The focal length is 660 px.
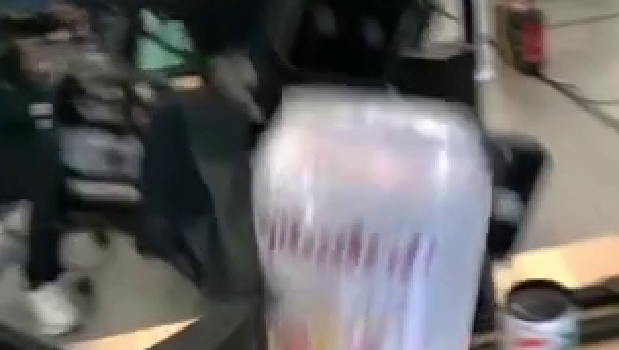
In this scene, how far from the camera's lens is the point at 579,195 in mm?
2544

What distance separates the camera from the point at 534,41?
4.012 m

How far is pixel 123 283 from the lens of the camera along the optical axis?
98.50 inches

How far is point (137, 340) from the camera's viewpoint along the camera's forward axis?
2.638 feet

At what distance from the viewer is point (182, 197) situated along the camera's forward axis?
0.220 meters

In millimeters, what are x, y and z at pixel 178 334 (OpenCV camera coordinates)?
(-17, 21, 91)

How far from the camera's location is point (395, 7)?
0.220 meters

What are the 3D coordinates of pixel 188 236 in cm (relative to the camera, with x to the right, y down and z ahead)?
(-3.7, 2.0, 22.0)

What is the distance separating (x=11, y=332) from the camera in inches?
23.64

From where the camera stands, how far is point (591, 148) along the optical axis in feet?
9.611

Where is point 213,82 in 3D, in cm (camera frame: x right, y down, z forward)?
(-2.8, -2.8, 21.6)

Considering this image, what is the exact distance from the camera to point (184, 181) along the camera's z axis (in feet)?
0.716
